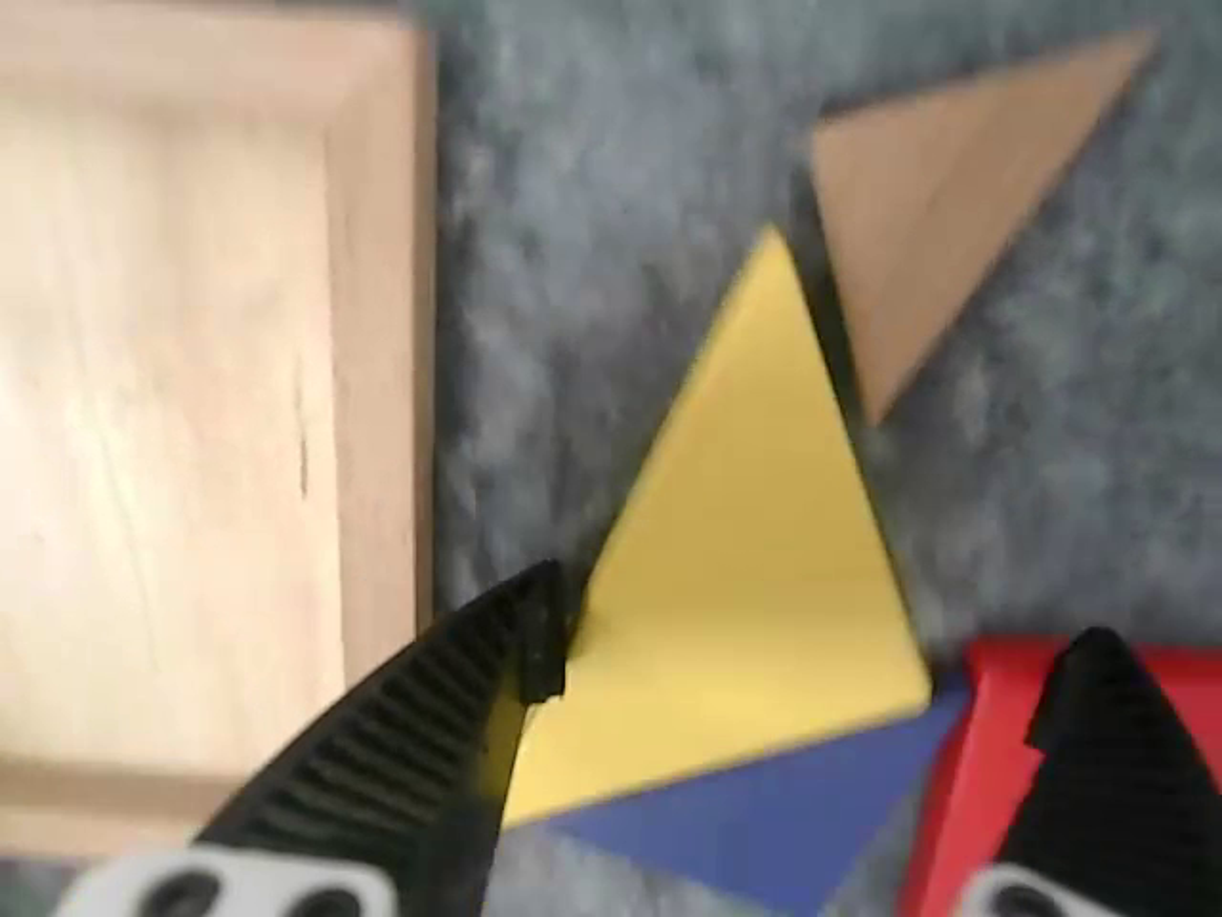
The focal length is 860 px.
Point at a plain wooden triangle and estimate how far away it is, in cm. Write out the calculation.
Location: (948, 190)
Endpoints: (855, 111), (1016, 232)
Span in pixels = sqrt((1016 - 855)**2 + (232 - 111)**2) = 201 px
Physical span ~ 2.2 cm
Distance = focal length * physical span / span in pixels = 860 * 2.2 / 201 = 9.4 cm
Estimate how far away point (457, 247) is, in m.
0.10
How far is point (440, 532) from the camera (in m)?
0.12
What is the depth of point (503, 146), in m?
0.10
